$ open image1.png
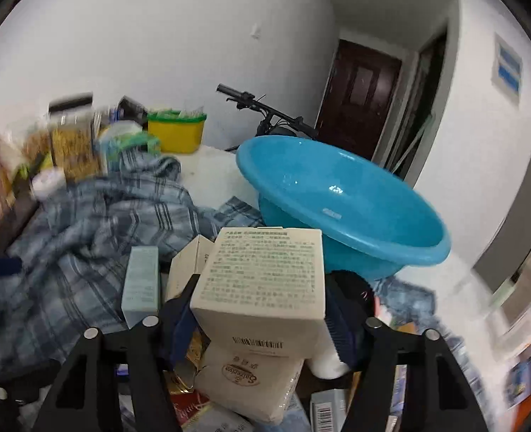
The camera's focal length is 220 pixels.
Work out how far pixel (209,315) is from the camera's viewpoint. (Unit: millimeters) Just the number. 87
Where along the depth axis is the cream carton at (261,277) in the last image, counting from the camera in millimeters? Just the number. 97
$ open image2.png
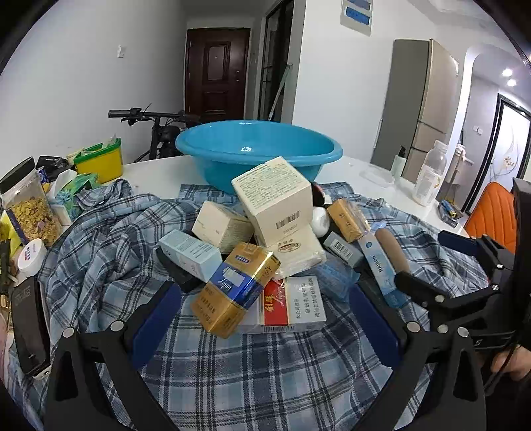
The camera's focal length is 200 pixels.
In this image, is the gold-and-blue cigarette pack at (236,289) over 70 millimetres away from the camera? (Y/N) Y.
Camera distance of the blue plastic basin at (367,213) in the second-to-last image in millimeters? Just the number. 403
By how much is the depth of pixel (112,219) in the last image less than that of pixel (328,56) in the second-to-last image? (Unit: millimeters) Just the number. 2478
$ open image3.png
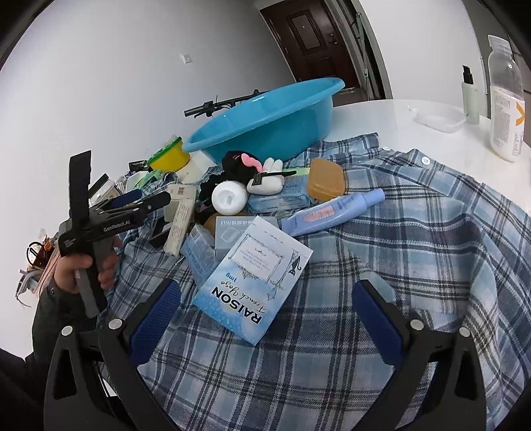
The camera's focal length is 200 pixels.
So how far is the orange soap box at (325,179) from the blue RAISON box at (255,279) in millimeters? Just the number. 137
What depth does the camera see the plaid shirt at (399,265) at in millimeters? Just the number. 137
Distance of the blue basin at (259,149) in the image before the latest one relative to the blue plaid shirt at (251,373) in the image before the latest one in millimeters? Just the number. 517
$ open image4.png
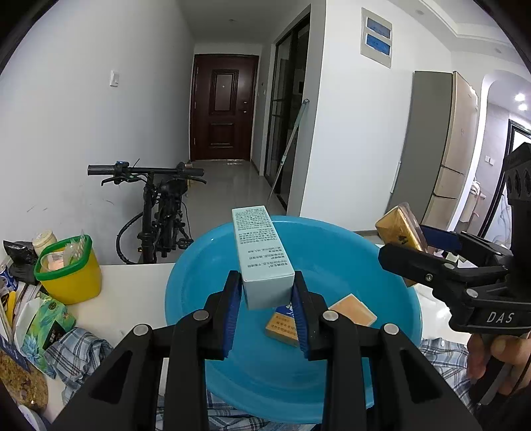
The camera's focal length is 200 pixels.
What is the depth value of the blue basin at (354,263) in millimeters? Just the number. 343
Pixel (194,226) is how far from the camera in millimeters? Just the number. 1871
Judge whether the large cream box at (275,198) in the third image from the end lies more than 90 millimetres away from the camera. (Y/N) Y.
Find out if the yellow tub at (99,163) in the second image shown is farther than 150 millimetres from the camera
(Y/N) Y.
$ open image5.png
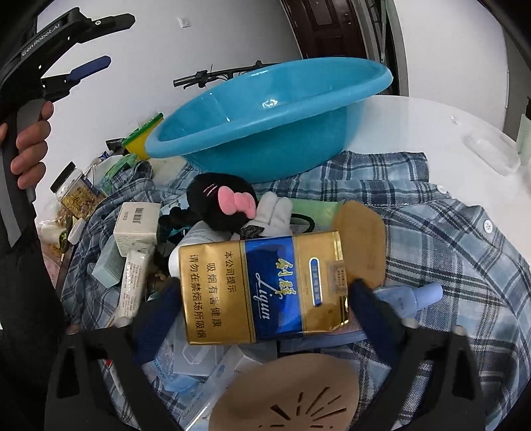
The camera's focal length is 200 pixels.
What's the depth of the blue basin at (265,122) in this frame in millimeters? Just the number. 123
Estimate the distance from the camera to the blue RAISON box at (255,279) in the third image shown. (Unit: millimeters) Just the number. 142
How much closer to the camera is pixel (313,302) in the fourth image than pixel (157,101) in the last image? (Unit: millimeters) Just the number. 694
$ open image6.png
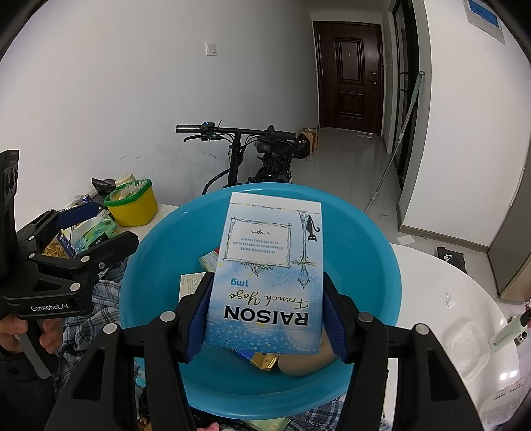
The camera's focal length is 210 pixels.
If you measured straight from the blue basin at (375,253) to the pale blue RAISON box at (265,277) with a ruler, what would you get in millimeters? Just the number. 187
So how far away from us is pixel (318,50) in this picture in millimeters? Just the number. 2749
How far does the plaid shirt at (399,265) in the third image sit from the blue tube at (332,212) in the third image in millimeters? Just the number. 82
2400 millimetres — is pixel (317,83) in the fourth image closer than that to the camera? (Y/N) Y.
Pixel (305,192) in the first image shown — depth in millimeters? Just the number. 416
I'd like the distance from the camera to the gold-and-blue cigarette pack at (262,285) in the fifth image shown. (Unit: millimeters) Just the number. 95
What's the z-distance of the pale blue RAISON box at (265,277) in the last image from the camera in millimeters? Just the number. 98
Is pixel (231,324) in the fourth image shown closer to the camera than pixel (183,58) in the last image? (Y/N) Y.
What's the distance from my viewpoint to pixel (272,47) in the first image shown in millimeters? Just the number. 1239
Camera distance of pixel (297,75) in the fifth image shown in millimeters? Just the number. 317
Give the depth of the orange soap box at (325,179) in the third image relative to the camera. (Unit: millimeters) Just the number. 217
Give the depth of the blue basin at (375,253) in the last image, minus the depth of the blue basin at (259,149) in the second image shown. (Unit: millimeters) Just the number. -311
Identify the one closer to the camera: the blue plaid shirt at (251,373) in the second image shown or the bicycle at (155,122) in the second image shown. blue plaid shirt
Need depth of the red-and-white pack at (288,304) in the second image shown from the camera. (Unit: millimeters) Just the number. 182
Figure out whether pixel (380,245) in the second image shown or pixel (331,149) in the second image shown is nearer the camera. pixel (380,245) in the second image shown
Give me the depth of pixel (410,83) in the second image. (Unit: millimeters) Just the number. 1093
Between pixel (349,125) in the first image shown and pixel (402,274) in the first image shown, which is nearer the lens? pixel (402,274) in the first image shown
